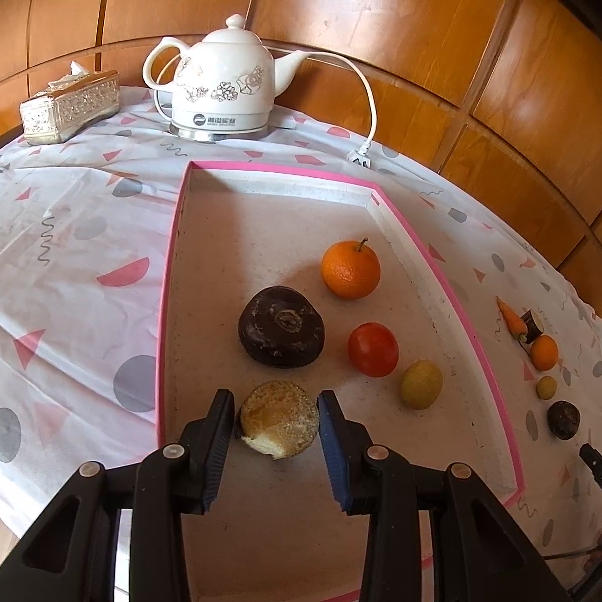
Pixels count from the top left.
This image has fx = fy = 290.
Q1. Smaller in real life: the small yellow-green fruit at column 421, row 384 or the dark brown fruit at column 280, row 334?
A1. The small yellow-green fruit.

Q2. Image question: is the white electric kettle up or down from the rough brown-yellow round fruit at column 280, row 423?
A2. Up.

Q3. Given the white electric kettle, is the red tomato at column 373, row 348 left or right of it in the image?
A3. Right.

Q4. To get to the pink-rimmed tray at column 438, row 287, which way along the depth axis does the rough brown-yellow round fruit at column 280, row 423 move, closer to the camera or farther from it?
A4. Farther.

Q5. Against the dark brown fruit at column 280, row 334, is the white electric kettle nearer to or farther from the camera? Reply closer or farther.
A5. Farther.

